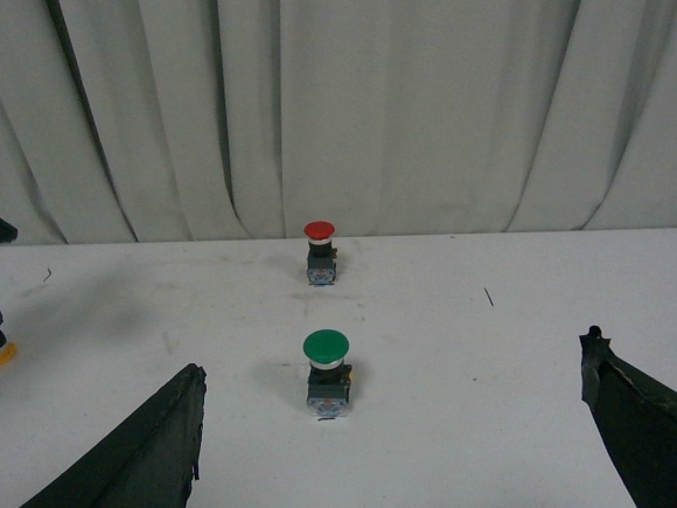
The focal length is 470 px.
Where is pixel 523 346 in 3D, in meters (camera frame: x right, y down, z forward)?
(0.195, 0.097, 0.487)

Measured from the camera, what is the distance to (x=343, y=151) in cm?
61.0

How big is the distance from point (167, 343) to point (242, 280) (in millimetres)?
136

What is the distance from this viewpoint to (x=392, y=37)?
52.9 cm

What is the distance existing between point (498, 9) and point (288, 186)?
329 mm

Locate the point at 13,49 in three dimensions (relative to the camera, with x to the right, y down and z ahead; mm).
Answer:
(-380, -239, 542)

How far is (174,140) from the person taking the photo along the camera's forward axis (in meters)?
0.594

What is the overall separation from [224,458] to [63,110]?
0.478 m

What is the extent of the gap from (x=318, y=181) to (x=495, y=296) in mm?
275

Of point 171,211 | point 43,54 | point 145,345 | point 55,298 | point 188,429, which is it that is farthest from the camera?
point 171,211

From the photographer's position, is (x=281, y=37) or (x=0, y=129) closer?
(x=281, y=37)

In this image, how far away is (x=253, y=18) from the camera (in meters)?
0.516

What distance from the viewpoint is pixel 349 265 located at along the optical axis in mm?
634

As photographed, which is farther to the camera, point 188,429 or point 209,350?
point 209,350

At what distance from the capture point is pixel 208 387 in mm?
449

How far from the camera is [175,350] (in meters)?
0.496

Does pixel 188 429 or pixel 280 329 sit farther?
pixel 280 329

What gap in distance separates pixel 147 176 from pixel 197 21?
216 mm

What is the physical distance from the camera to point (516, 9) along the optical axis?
517 mm

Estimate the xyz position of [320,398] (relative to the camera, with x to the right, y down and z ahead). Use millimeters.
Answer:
(-15, 123, 392)

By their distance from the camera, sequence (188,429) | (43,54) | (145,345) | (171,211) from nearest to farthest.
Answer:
(188,429)
(145,345)
(43,54)
(171,211)

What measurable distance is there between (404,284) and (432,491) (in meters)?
0.283

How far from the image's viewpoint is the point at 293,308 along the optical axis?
1.815 ft
